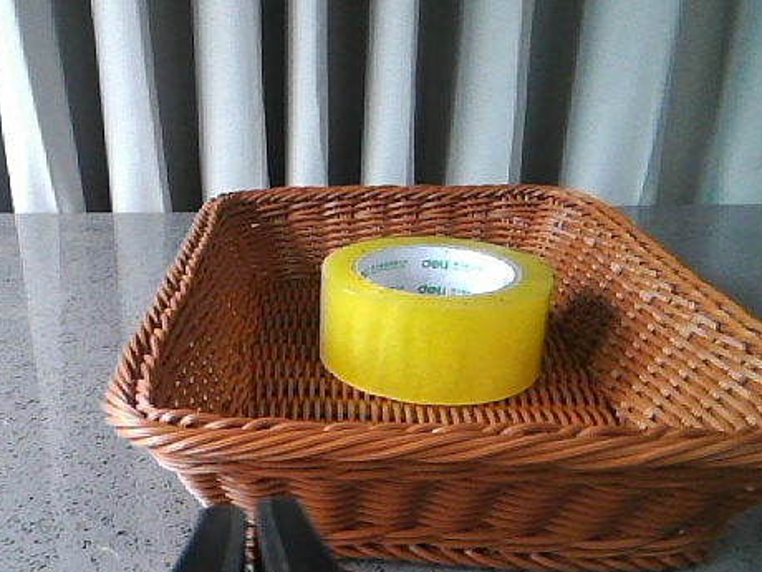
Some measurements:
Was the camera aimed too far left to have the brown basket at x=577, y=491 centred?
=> Yes
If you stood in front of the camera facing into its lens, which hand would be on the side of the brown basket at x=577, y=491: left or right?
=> Left
